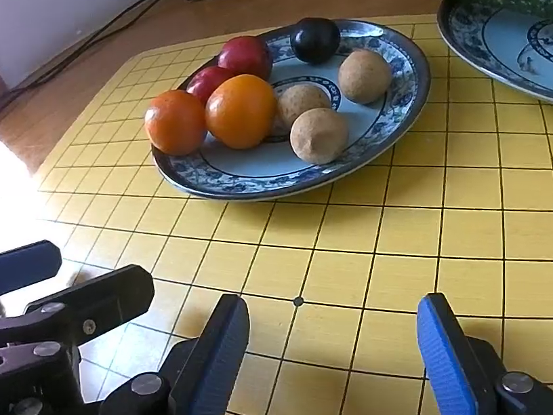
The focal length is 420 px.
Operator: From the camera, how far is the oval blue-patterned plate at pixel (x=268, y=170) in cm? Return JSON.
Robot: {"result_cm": 18.7}
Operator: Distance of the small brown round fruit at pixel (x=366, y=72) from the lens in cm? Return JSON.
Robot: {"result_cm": 18.8}
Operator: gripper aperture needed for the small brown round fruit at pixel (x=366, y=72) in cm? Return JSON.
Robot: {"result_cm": 2.6}
